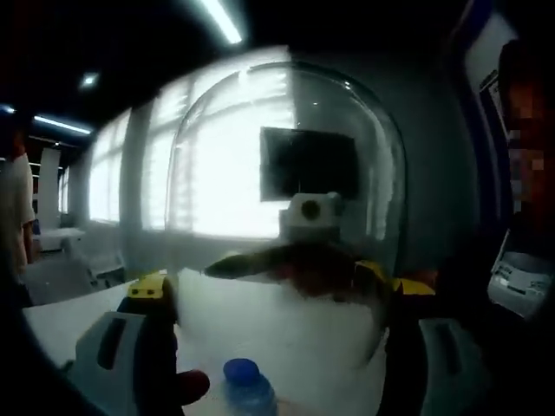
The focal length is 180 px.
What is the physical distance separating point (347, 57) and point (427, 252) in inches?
69.26

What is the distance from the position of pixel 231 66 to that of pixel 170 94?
3.028 feet

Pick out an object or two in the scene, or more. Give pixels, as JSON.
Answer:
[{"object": "white bench", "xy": [286, 329]}, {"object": "blue-capped Mizone bottle", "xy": [247, 386]}, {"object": "clear glass dome cover", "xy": [290, 199]}]

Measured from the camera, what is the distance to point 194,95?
1.627m

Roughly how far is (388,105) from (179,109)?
6.940 feet

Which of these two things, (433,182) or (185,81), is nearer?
(433,182)

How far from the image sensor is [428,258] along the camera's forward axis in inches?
37.90

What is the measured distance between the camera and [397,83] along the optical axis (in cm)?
107.5

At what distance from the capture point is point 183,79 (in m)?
1.712

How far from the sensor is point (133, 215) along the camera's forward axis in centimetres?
176.7

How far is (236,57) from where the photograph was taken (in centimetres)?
153.4

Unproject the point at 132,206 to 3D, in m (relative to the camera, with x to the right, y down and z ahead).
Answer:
(-1.951, 0.070, 1.781)

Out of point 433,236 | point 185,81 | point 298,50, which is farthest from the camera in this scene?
point 185,81

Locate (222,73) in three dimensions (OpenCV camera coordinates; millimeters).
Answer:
(-656, -1396, 1559)

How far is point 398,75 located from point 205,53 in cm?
230.0

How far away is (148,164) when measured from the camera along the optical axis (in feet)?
5.682

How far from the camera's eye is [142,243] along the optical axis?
1695mm

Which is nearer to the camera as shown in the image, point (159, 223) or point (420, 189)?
point (420, 189)
